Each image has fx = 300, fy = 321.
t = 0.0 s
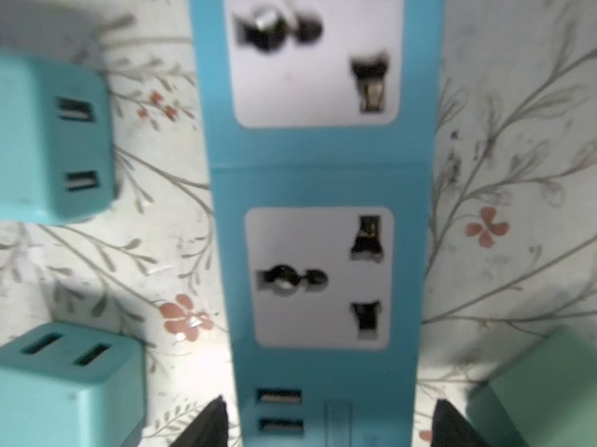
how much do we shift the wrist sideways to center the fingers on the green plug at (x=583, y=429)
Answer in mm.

70 mm to the right

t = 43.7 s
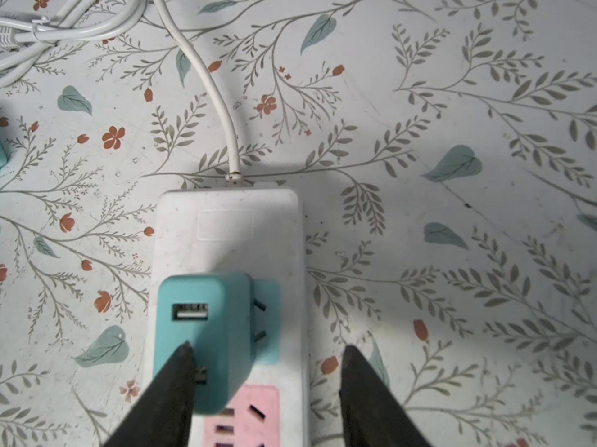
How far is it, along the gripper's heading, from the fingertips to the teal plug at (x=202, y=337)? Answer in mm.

around 6 mm

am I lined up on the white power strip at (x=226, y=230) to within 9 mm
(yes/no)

no

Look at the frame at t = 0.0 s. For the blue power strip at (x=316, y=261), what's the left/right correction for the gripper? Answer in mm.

2 mm to the left

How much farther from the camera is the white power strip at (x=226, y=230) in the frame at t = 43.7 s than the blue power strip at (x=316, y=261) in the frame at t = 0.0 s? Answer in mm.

81 mm

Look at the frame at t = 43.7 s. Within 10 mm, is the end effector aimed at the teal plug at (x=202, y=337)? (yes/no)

no

